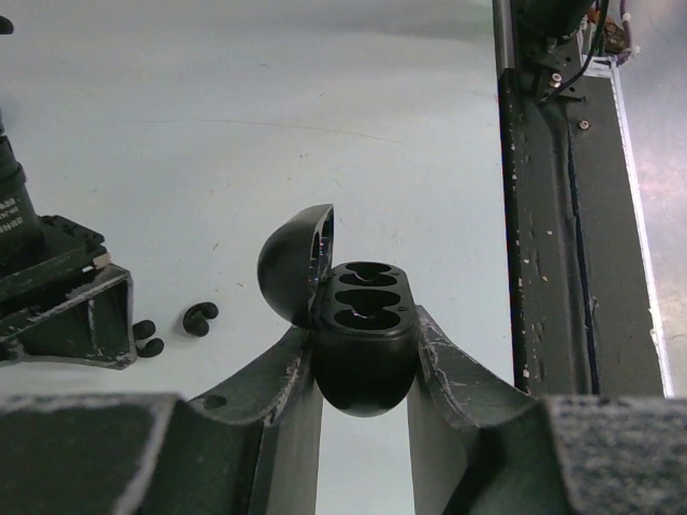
Report the point-to-point distance between the surface at (256,74) and the surface at (179,21). I need it in inches. Round it.
Answer:
4 inches.
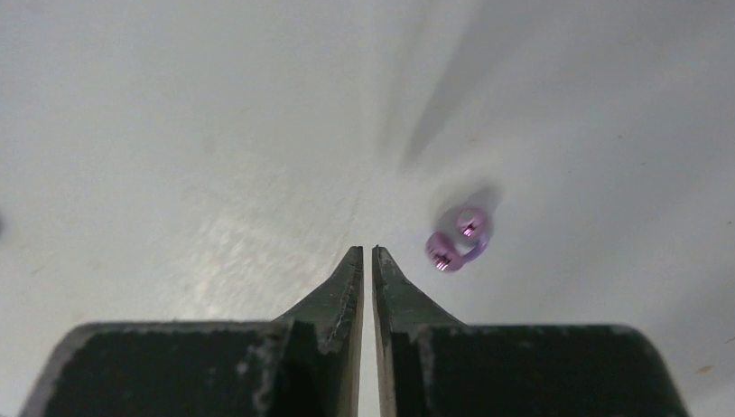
Report the point-to-point distance between the surface at (228,230) and the surface at (651,67). I need it in inches. Round it.
Answer:
7 inches.
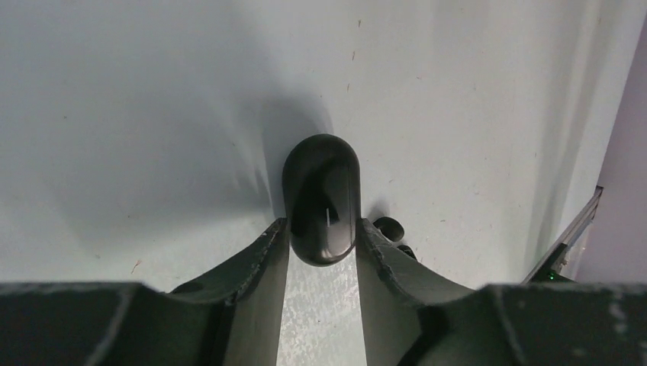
Report the point-to-point distance between the surface at (372,97) and the surface at (192,147). I need it in inches. Round it.
Answer:
4 inches.
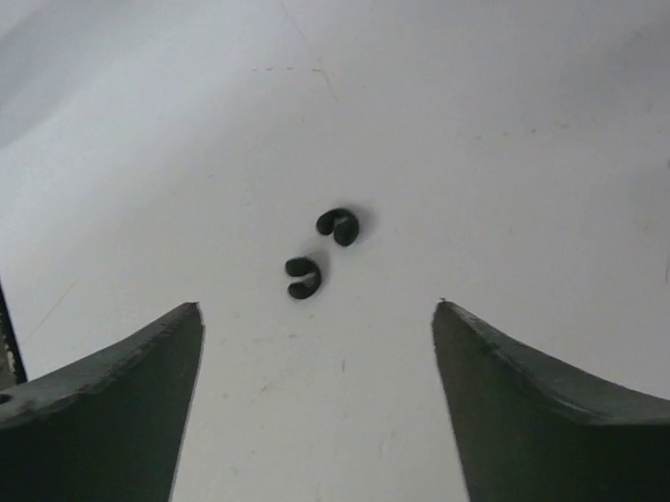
Report the point-to-point distance between the surface at (525,171) and the surface at (72,174). I need it in inches. Round it.
Answer:
13 inches.
